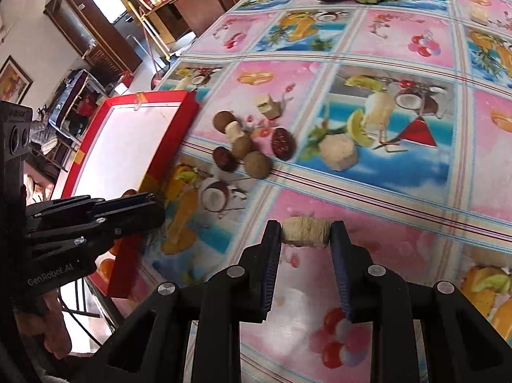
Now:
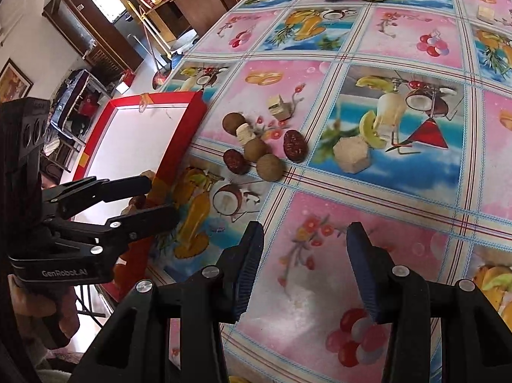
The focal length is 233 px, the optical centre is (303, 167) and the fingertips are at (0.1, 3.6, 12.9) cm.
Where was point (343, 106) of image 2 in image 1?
[331, 105]
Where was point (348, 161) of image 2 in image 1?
[334, 159]
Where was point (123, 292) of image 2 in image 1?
[111, 287]
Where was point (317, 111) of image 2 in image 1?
[306, 110]
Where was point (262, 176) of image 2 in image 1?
[250, 173]
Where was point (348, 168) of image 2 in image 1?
[334, 165]
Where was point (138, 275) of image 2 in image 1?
[127, 270]
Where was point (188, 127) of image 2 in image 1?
[180, 126]
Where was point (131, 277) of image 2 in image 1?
[121, 272]
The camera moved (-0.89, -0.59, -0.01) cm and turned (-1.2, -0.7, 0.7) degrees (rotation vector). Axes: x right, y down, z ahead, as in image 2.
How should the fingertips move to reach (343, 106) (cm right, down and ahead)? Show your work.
Match in image 1: (331, 105)
Lens distortion: small
Without the rotation = (331, 105) rotated by (1.2, 0.7, -0.7) degrees = (333, 99)
Disparity in x = 333 - 343 = -10 px
Pixels from centre = 333 - 303 = 30 px
Depth = (focal length × move right - pixels from centre × move ahead) / disparity = (233 × (-0.89) - 30 × (-0.01)) / (-10) = (-207.37 - (-0.3)) / (-10) = -207.07 / (-10) = 20.7 cm
Right of the camera ≈ 3.6 cm
Down from the camera ≈ -5.6 cm
From the fingertips = (right, down, depth) - fingertips = (3.6, -5.6, 20.7) - (0.1, 3.6, 12.9) = (3.5, -9.2, 7.8) cm
Would the fingertips close on that exact spot? no
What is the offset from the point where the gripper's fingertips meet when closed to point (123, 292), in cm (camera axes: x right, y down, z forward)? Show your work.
Match in image 1: (111, 287)
Lens distortion: too large to triangulate
Depth by eye ≈ 15.8 cm
Right of the camera ≈ -18.6 cm
Down from the camera ≈ 12.8 cm
From the fingertips = (right, down, depth) - fingertips = (-18.6, 12.8, 15.8) - (0.1, 3.6, 12.9) = (-18.7, 9.2, 2.9) cm
Would the fingertips close on that exact spot? no
